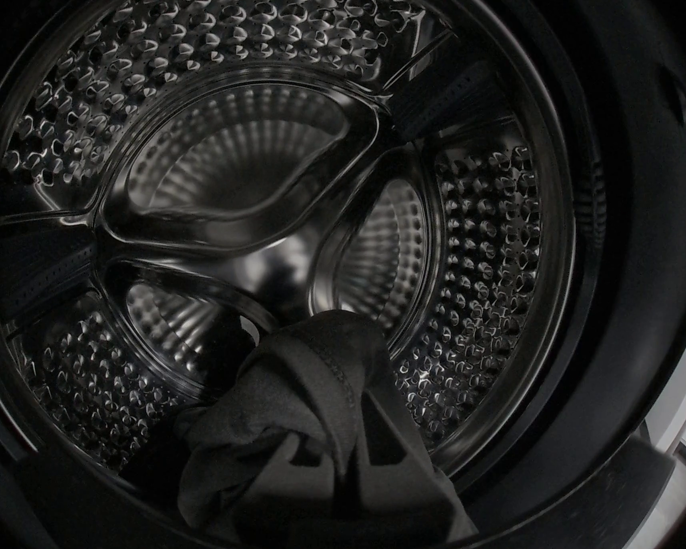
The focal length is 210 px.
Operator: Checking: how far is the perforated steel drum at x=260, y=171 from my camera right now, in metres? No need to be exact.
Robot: 0.22m
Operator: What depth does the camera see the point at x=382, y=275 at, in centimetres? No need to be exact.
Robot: 33cm
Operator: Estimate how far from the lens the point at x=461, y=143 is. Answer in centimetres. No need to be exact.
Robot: 21cm
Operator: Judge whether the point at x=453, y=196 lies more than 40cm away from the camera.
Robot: No
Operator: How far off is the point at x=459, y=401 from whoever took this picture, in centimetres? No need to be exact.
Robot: 23cm
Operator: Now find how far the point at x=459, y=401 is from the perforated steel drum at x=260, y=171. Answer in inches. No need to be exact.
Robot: 15in
